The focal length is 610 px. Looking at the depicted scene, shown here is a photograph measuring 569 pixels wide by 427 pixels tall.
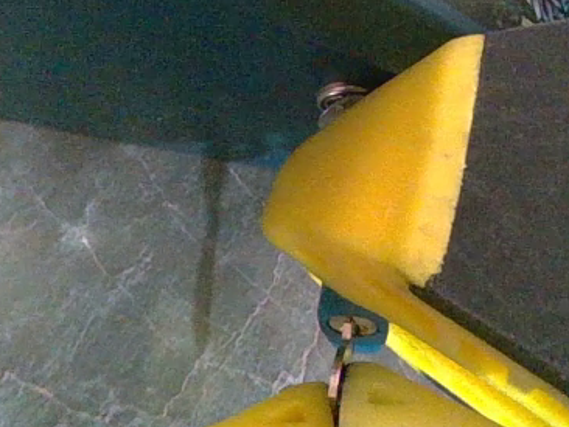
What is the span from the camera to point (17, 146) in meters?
0.115

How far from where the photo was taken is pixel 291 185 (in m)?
0.098

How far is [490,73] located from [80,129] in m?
0.083

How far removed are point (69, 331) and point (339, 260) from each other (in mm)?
60

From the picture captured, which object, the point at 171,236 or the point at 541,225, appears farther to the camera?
the point at 171,236

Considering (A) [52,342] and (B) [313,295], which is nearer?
(A) [52,342]

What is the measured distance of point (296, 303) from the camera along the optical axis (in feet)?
0.500

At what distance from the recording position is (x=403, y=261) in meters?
0.063

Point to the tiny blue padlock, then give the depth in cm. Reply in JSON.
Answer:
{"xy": [352, 328], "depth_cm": 9.6}

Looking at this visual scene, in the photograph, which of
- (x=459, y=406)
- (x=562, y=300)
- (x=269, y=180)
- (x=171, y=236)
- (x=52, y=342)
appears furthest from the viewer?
(x=269, y=180)

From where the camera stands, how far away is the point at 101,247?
4.80 inches

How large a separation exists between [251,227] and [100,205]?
3.8 cm

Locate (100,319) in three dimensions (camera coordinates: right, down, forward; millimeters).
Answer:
(-34, 20, 119)

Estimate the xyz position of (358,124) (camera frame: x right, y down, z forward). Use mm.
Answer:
(10, -12, 84)

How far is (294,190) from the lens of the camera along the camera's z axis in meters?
0.095

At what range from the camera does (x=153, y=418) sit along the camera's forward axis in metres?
0.122

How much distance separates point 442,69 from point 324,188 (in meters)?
0.024

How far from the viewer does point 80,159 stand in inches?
4.81

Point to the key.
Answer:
(339, 370)
